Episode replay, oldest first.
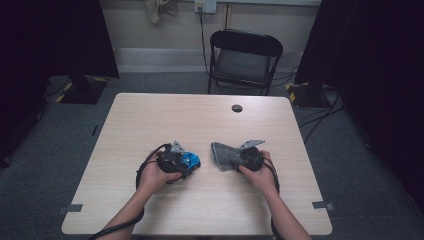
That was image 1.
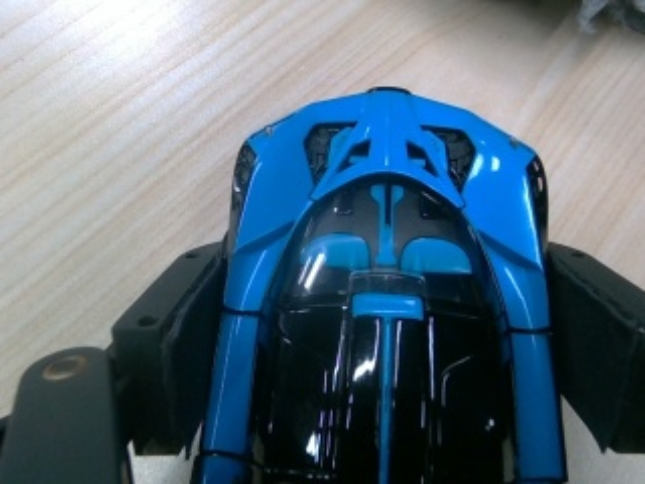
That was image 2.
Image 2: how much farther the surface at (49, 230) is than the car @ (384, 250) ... 40 mm.
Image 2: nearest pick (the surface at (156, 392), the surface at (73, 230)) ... The surface at (156, 392).
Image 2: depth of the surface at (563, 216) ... 115 mm.
